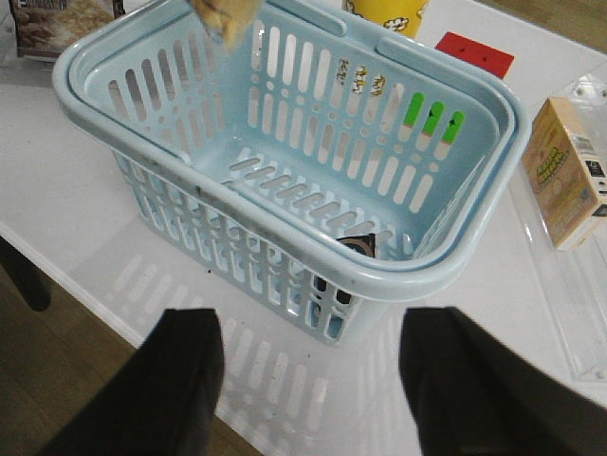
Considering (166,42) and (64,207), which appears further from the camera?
(64,207)

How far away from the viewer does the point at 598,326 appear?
461mm

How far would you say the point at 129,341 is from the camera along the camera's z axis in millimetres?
409

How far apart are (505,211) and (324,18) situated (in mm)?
301

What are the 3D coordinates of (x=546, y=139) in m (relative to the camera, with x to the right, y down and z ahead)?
(0.275, -0.087, 0.527)

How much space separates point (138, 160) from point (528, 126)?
0.27 metres

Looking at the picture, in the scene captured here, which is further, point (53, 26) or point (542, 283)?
point (53, 26)

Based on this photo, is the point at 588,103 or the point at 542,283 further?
the point at 588,103

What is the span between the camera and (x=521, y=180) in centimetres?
56.5

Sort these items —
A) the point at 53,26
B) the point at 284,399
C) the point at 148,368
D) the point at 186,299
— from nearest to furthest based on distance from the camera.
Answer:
the point at 148,368 < the point at 284,399 < the point at 186,299 < the point at 53,26

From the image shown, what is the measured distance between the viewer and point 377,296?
261 millimetres

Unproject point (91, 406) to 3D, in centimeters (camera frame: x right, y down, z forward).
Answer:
(-3.5, 3.2, 7.9)

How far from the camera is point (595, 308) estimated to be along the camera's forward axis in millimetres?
472

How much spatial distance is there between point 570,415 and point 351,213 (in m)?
0.43

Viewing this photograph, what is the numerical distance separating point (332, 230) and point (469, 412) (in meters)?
0.41

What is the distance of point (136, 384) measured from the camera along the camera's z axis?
85 millimetres

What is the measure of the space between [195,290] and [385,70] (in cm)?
26.2

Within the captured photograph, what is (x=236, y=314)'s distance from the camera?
0.43m

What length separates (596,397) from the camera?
415 millimetres

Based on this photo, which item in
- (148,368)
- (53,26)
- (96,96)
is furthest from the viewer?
(53,26)

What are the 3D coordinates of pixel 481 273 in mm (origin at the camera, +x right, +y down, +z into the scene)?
(186, 58, 484)

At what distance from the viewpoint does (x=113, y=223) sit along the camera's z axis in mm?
477

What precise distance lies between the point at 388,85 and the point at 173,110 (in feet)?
0.67
